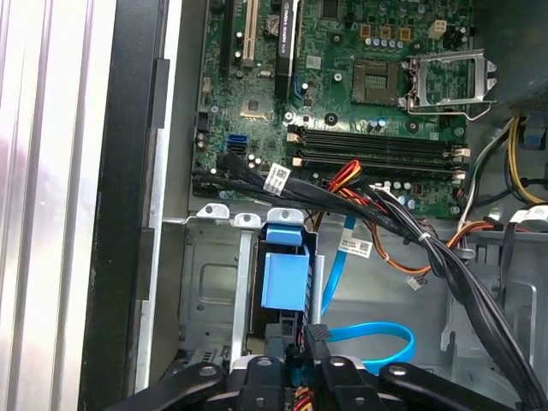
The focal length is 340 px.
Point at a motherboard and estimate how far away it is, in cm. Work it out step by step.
Position in the image: (309, 81)
Endpoints: (199, 93), (462, 109)
Apparent size = √((462 − 199)² + (109 − 93)²) = 263 px
Actual size ≈ 23.7 cm
Distance from the camera = focal length × actual size ÷ apparent size = 340 × 23.7 ÷ 263 = 30.6 cm
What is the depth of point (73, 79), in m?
0.32
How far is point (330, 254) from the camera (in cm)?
31.7
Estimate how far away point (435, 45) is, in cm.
31.1
